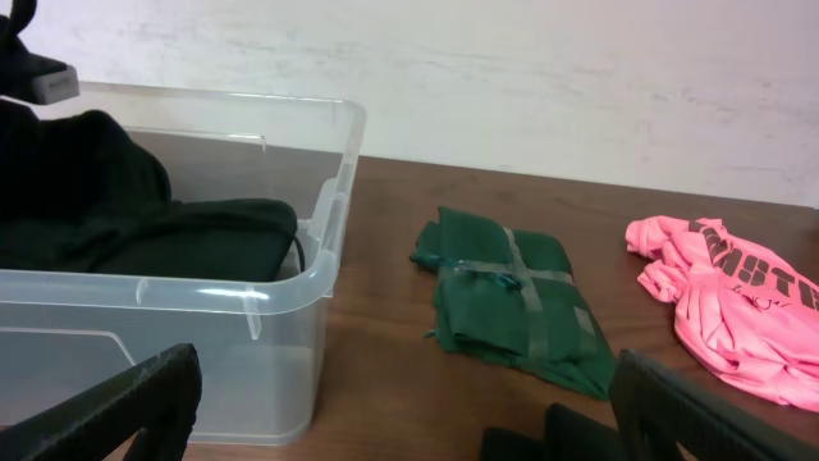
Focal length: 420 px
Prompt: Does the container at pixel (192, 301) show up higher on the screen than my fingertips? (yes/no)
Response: yes

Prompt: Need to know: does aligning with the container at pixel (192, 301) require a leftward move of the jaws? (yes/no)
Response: yes

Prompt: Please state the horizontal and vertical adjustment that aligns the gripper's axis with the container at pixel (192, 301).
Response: 8.4 cm to the left, 2.2 cm down

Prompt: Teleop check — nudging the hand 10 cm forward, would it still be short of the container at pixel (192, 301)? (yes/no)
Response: no

